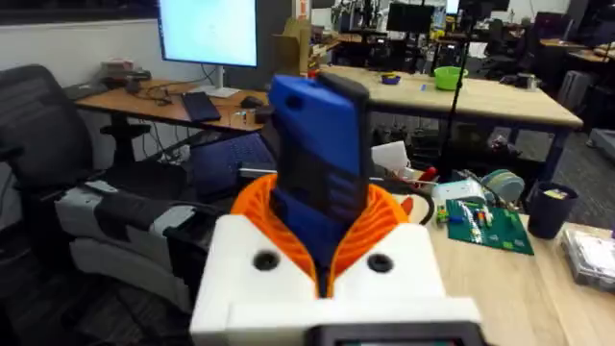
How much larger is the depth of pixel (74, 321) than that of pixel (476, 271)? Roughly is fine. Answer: ~0.9 metres.
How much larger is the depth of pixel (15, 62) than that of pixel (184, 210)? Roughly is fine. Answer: ~1.4 metres.
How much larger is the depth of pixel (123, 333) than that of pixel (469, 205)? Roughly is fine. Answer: ~0.7 metres.
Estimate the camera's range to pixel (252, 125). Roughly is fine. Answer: ~1.6 metres.
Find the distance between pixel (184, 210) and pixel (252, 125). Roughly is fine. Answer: ~1.2 metres.
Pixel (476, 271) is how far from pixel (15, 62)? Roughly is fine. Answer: ~2.3 metres.
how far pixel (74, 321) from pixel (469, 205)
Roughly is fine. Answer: ~1.7 metres.
